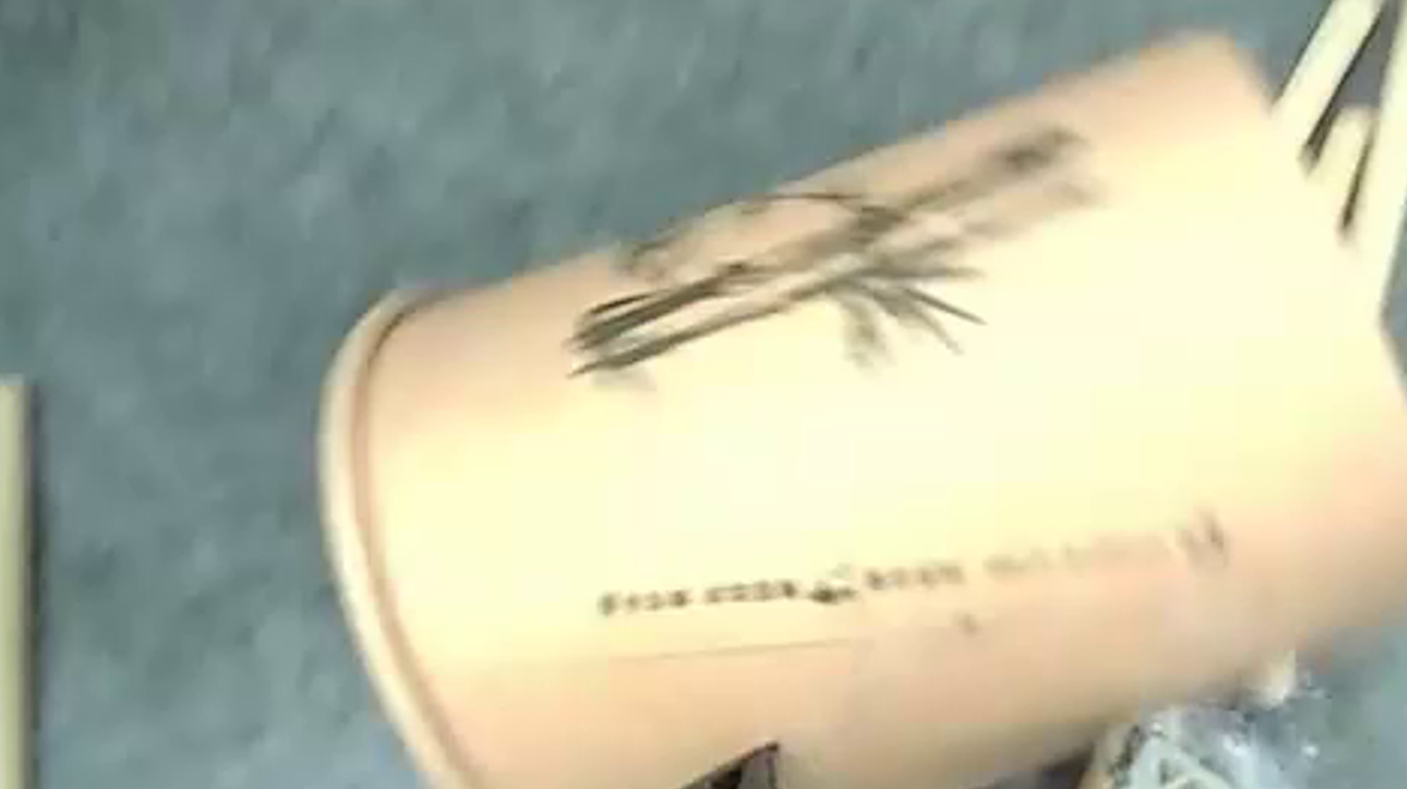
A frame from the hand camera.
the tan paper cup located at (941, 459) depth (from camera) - 13.2cm
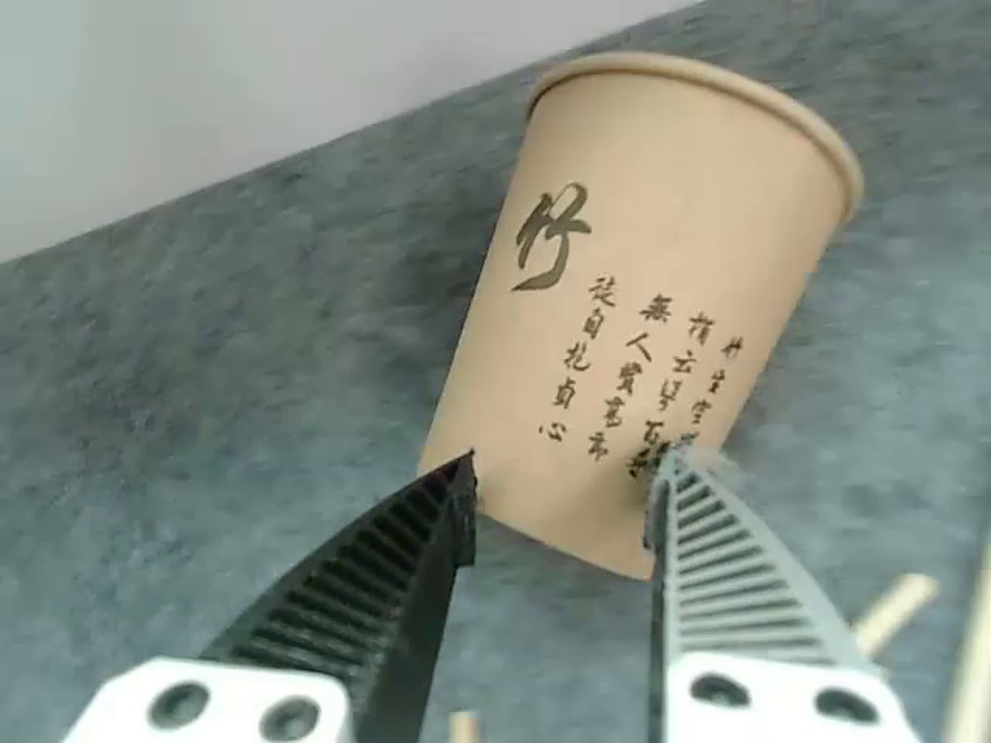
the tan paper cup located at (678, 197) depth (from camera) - 12.4cm
